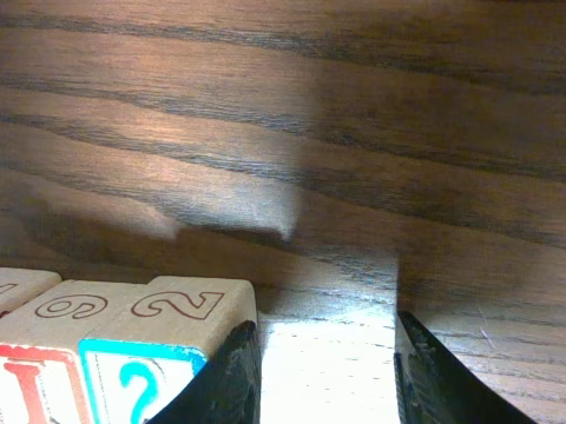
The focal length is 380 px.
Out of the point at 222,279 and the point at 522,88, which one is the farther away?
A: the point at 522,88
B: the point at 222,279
B

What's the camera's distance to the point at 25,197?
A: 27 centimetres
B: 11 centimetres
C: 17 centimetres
B

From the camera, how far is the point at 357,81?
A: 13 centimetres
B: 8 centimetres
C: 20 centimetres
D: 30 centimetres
B

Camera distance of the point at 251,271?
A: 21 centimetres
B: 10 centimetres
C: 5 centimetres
B

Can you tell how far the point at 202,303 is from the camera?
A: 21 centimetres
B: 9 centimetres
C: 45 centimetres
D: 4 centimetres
B

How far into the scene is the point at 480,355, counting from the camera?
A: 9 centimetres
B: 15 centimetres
A

